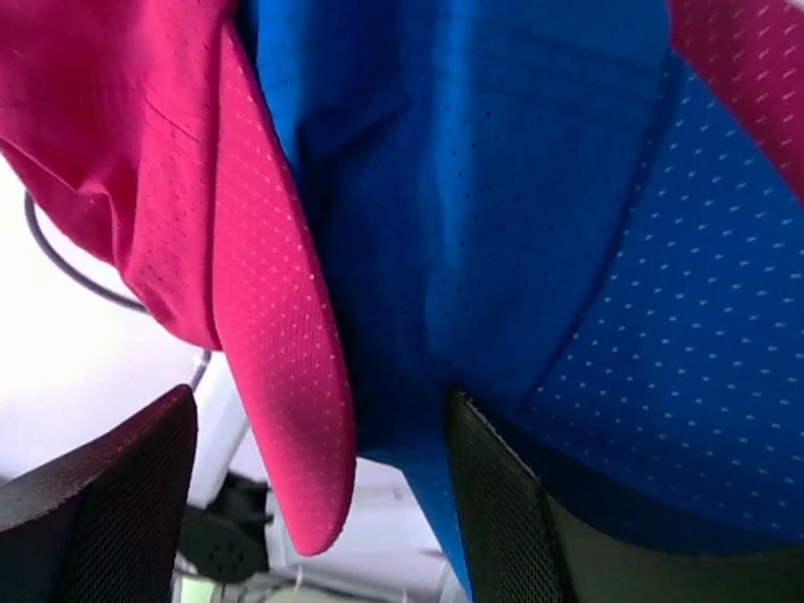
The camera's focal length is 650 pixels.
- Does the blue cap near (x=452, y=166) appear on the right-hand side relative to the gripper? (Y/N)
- Y
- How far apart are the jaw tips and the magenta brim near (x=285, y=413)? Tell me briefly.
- Roughly 1.0 centimeters.
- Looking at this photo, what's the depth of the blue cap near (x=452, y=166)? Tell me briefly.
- Somewhere near 13.1 centimeters.
